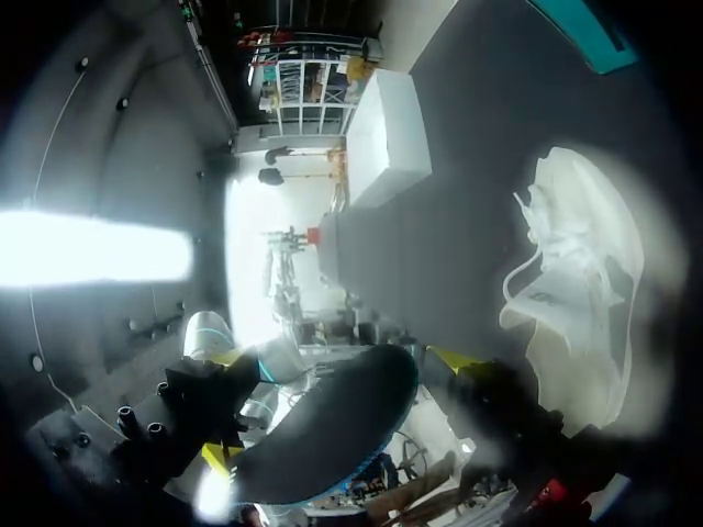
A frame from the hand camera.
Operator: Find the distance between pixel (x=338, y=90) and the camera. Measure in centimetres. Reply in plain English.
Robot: It's 325 cm away.
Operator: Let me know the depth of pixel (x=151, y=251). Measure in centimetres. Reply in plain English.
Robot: About 265 cm from the camera.
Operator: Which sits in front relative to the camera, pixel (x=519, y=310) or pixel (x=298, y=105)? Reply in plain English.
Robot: Closer: pixel (x=519, y=310)
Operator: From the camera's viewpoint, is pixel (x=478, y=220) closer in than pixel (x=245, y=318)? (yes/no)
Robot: Yes
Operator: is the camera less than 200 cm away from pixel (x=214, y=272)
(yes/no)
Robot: No
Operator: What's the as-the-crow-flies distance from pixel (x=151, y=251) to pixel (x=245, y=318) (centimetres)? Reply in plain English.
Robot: About 246 cm apart.
